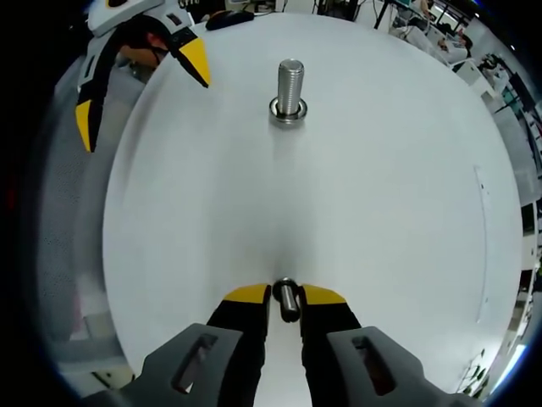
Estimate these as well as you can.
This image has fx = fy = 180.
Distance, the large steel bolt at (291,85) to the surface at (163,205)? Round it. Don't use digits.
Fifteen centimetres
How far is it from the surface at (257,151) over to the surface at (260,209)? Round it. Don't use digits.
Five centimetres
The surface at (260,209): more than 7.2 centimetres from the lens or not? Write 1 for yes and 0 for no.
1
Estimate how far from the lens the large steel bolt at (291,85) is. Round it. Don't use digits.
Eleven centimetres
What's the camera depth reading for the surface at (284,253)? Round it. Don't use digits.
Fourteen centimetres
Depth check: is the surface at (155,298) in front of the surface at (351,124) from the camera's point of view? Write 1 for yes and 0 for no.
1
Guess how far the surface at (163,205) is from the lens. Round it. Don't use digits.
Fifteen centimetres
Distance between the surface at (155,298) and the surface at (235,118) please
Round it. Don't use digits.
Twenty centimetres
